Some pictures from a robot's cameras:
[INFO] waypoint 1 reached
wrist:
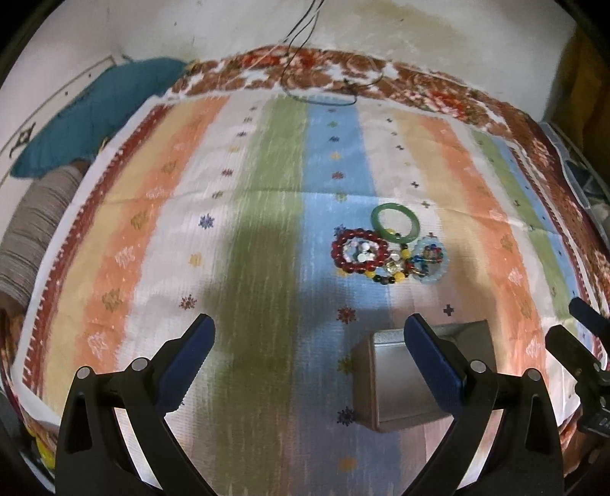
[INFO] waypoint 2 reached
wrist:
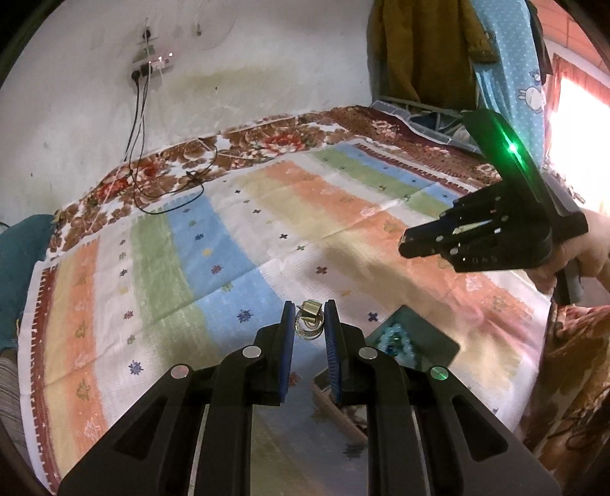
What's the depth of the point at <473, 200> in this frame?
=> 0.187 m
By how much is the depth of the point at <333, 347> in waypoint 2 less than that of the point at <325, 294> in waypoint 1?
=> 0.184 m
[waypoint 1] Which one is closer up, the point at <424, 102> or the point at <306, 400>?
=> The point at <306, 400>
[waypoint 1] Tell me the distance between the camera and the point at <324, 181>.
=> 0.364 m
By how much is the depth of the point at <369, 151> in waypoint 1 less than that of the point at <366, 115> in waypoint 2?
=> 0.605 m
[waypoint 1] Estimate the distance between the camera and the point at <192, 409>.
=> 0.183 m
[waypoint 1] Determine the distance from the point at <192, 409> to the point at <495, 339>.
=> 0.395 m
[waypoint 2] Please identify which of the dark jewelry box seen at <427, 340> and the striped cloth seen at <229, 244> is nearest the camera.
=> The dark jewelry box
